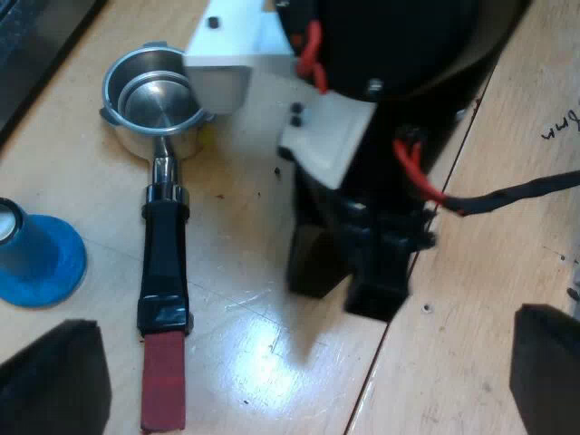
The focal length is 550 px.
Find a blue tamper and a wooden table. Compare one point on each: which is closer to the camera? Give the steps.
Blue tamper: pixel (36, 258), depth ≈ 26.6 cm
Wooden table: pixel (245, 362), depth ≈ 30.2 cm
Compare the depths: 26.6 < 30.2
Answer: blue tamper
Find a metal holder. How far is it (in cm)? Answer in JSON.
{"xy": [156, 100], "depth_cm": 32.5}
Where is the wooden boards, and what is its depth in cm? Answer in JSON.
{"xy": [425, 290], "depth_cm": 33.0}
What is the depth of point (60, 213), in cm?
31.4
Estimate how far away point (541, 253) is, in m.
0.349
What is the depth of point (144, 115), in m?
0.320
